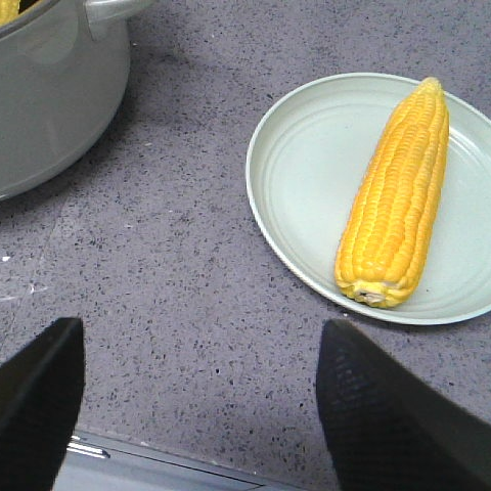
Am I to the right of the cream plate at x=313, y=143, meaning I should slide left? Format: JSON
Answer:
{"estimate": false}
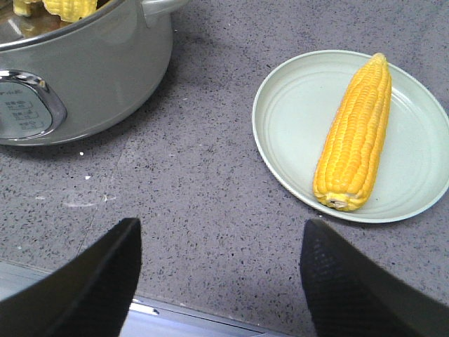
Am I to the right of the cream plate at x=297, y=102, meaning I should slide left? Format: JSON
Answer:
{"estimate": false}
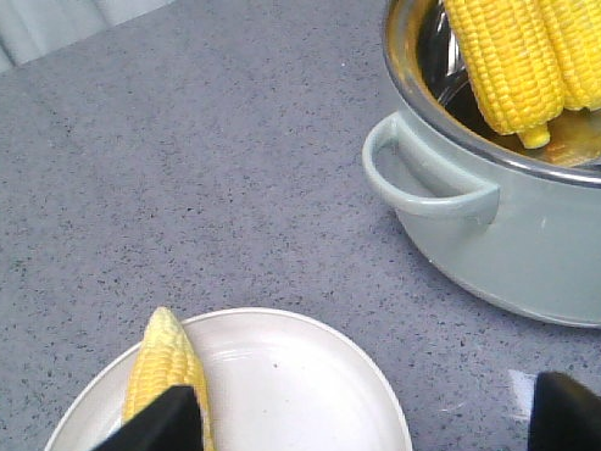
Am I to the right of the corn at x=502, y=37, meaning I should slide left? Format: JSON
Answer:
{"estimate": false}
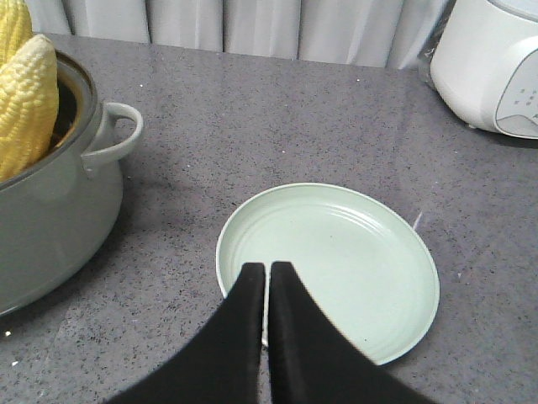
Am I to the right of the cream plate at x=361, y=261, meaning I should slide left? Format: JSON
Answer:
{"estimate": false}
